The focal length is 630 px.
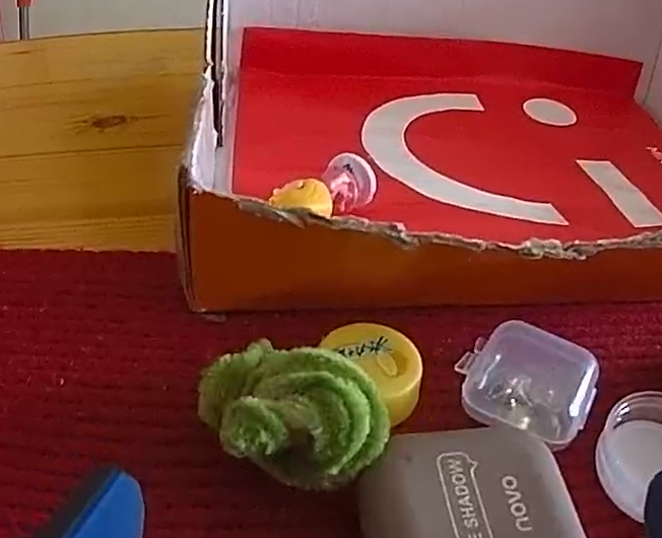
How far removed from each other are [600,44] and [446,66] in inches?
3.86

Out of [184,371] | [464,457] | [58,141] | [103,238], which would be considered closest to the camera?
[464,457]

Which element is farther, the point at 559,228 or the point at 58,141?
the point at 58,141

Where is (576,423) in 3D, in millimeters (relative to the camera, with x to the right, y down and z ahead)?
(64, 41, 152)

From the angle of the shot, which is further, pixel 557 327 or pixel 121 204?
pixel 121 204

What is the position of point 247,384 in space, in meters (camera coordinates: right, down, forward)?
(-0.020, 0.027, 0.143)

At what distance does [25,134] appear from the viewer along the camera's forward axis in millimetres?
300

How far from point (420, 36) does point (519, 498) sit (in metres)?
0.278

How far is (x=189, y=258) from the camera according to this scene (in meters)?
0.181

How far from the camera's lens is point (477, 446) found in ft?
0.454

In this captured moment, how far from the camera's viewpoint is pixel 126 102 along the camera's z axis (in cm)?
33.3

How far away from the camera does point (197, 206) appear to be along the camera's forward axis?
16.8 cm

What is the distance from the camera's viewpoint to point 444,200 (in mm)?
254

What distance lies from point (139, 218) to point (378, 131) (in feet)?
0.406

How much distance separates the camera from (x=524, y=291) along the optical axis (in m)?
0.191

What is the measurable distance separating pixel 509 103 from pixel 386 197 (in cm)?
13.6

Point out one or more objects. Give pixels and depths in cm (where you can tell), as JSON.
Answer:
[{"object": "open orange cardboard box", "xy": [493, 271], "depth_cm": 17.7}, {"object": "yellow duck", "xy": [303, 197]}, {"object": "small pink toy", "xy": [348, 180], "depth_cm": 22.7}, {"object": "clear case", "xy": [529, 388]}, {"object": "clear lid", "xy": [661, 454]}, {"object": "green fuzzy ball", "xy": [295, 425], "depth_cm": 12.8}]

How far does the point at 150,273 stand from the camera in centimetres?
21.0
